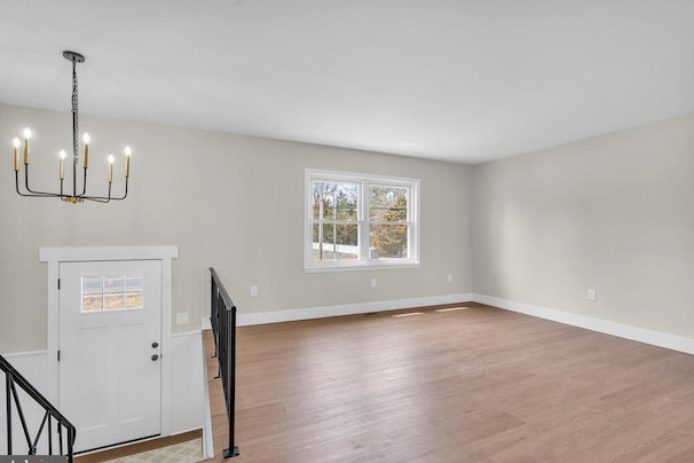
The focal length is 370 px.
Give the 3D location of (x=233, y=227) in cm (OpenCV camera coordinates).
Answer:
(-134, -5, 436)

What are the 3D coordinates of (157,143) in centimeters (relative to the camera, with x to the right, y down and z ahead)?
(-204, -94, 403)

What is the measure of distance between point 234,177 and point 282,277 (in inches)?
53.0

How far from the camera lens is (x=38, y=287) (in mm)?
3537

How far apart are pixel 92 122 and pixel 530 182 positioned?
17.3 ft

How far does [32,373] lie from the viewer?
348 centimetres

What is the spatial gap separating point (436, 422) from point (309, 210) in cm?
311

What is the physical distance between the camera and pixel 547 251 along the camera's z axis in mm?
4815

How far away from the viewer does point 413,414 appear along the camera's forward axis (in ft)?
7.78

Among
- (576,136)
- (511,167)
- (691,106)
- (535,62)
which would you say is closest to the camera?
(535,62)

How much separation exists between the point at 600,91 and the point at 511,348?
2.45 meters

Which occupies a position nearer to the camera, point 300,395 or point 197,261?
point 300,395

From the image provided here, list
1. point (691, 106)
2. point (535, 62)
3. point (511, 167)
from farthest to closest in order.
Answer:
point (511, 167)
point (691, 106)
point (535, 62)

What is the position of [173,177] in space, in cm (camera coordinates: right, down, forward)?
(-190, -60, 410)

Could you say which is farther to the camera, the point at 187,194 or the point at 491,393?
the point at 187,194

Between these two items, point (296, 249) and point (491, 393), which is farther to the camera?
point (296, 249)

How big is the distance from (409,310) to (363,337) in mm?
1525

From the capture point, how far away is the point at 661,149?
12.1 ft

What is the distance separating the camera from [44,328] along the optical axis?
11.6 feet

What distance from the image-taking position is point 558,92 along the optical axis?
3.05 metres

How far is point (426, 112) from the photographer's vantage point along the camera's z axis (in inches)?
141

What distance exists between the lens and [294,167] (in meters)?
4.71

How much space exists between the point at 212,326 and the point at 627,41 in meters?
4.20
